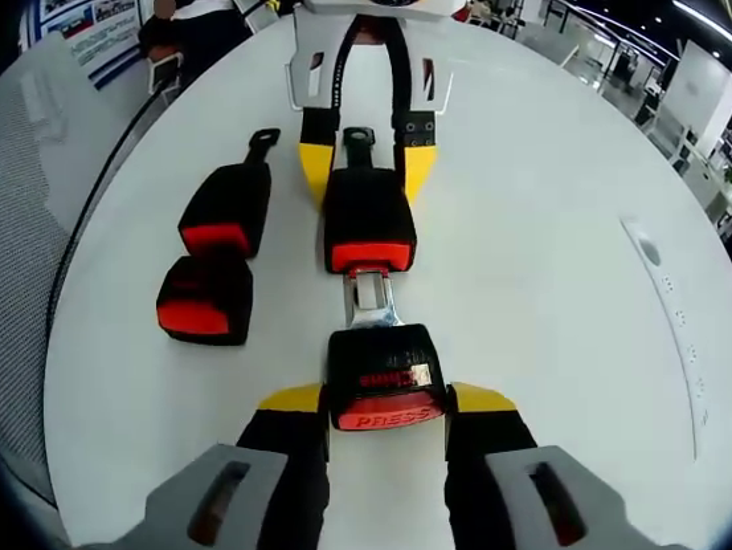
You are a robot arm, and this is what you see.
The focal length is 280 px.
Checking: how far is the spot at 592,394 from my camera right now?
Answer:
It's roughly 0.126 m from the lens.
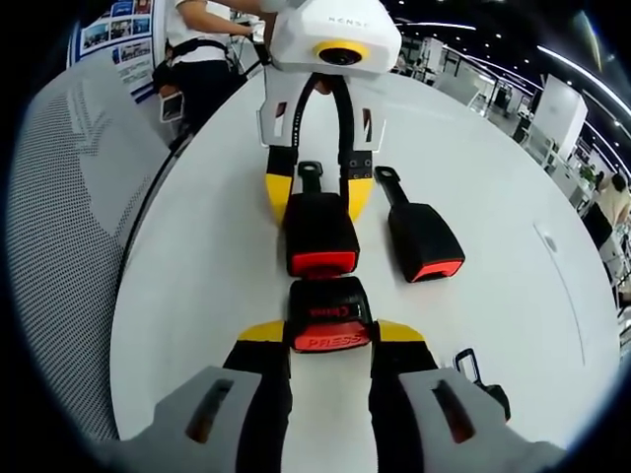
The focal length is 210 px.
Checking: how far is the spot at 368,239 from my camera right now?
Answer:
It's roughly 0.179 m from the lens.
